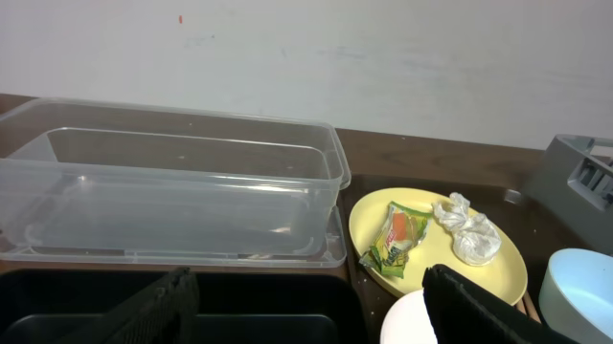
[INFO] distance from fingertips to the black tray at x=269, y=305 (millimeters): 180
